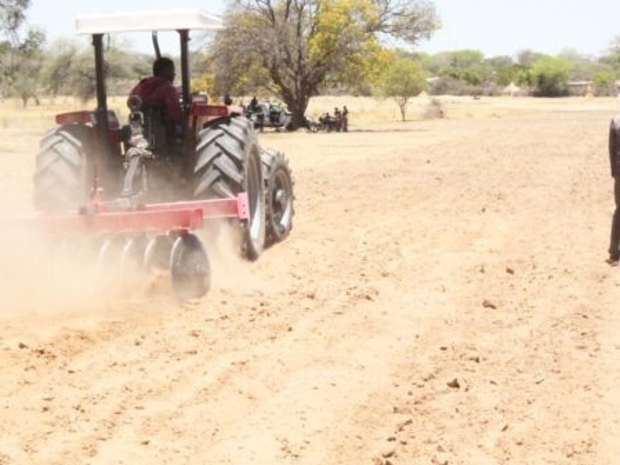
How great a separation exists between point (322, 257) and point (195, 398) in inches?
160

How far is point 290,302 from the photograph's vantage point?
697cm

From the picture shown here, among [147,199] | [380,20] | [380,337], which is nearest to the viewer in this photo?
[380,337]

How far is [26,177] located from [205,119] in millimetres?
10512

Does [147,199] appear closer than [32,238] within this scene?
No

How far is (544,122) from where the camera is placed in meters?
45.2

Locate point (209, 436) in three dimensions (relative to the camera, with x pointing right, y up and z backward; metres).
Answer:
(-0.43, -0.88, -4.36)

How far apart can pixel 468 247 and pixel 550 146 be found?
16.4 meters

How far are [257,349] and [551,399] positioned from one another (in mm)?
1734

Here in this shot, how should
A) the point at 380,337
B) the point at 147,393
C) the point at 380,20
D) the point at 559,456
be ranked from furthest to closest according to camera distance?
the point at 380,20, the point at 380,337, the point at 147,393, the point at 559,456

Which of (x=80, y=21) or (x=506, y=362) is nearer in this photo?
(x=506, y=362)

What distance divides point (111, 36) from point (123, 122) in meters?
0.99

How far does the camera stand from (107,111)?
824 cm

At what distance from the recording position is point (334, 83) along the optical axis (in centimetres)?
4246

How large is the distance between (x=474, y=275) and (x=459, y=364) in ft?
8.65

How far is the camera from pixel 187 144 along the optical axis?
830 centimetres

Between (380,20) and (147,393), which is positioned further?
(380,20)

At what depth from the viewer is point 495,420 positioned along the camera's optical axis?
4.56 metres

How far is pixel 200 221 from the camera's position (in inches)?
261

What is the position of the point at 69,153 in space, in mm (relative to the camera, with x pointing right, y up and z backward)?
(-1855, 608, -7846)

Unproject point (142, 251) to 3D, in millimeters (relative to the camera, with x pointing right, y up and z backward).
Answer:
(-1151, -133, -6980)

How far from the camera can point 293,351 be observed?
18.8ft

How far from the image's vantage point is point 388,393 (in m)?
4.96
